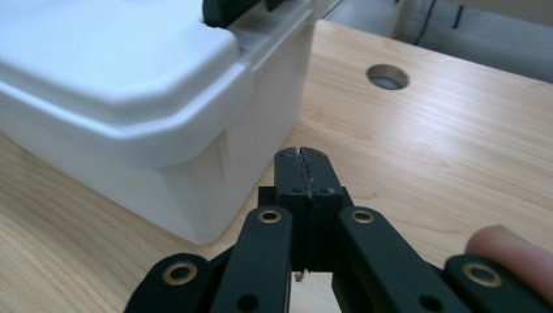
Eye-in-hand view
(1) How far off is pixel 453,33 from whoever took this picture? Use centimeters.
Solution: The depth is 159 centimeters.
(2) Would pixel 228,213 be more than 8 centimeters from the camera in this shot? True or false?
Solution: True.
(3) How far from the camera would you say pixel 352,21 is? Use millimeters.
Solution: I'd estimate 1649 millimeters.
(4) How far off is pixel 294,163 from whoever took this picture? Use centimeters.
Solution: That's 10 centimeters.
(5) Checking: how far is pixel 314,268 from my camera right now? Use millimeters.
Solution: 80 millimeters, roughly.
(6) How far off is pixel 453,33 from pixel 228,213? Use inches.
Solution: Around 74 inches.
